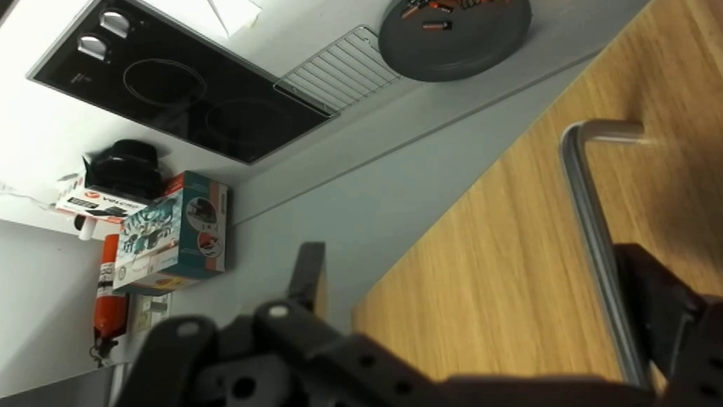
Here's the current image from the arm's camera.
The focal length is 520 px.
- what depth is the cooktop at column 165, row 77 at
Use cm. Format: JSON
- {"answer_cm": 94.2}
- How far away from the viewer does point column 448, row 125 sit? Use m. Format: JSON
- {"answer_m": 0.987}
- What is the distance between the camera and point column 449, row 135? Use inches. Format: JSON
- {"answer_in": 38.7}
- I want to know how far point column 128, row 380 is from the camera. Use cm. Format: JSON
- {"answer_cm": 9.4}
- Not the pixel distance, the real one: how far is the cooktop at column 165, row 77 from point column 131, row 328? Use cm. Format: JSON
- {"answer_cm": 87.0}
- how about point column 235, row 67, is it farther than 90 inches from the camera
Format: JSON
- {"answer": false}
